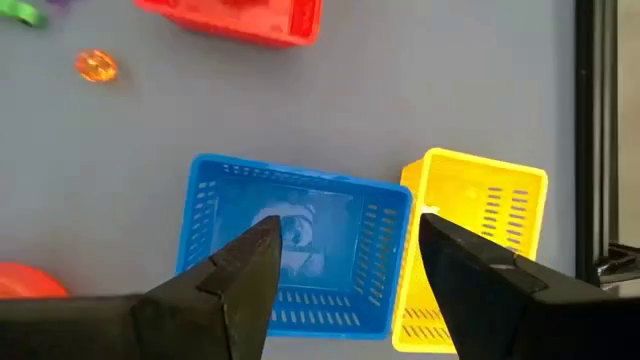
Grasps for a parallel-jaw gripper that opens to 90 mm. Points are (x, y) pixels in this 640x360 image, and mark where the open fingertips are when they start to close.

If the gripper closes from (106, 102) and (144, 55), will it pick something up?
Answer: No

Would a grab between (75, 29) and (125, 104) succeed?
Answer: Yes

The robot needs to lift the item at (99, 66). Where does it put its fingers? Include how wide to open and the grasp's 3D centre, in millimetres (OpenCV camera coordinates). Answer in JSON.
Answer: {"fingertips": [[80, 92], [120, 44]], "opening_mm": 44, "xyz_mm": [-157, -80, 232]}

